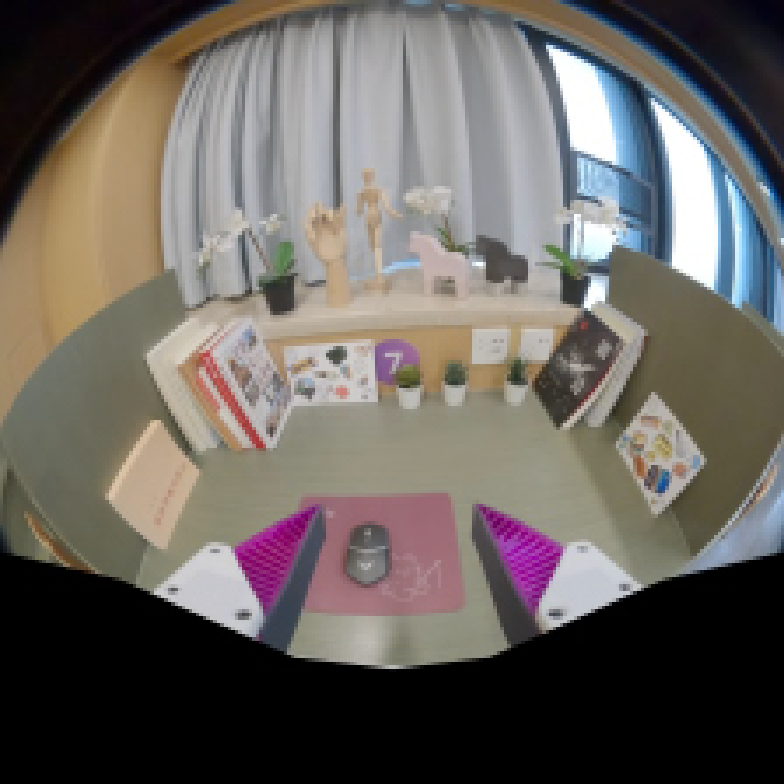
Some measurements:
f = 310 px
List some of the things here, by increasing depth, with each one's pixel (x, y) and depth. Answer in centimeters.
pink mouse pad: [425, 575], 37.9 cm
black computer mouse: [369, 544], 39.8 cm
book: [152, 488], 41.3 cm
white orchid plant: [603, 211], 44.4 cm
book: [631, 334], 47.2 cm
book: [162, 362], 48.8 cm
book: [239, 358], 56.4 cm
wooden hand model: [323, 229], 59.0 cm
book: [568, 383], 61.0 cm
white orchid plant: [421, 201], 63.6 cm
black horse figurine: [502, 264], 64.5 cm
wooden mannequin figure: [372, 201], 65.5 cm
white orchid plant: [281, 264], 65.6 cm
pink horse figurine: [435, 260], 65.6 cm
small potted plant: [456, 376], 68.3 cm
small potted plant: [516, 383], 68.9 cm
small potted plant: [407, 379], 69.0 cm
sticker sheet: [330, 372], 70.7 cm

